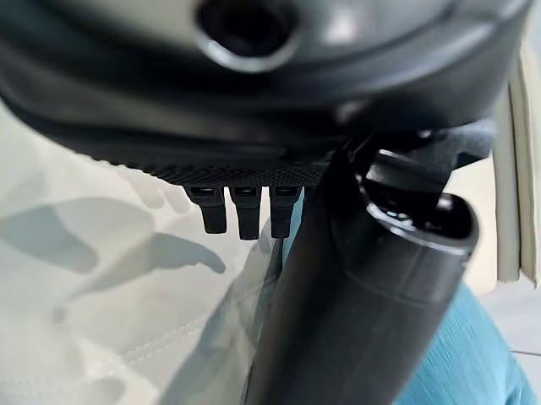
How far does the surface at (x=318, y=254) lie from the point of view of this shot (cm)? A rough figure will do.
6 cm

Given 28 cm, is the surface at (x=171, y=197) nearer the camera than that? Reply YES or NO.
YES

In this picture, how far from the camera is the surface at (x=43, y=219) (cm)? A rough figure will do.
16 cm

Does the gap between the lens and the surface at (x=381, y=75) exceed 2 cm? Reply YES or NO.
YES

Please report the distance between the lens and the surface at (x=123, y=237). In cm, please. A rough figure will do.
17 cm

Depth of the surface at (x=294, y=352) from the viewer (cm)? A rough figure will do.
7 cm

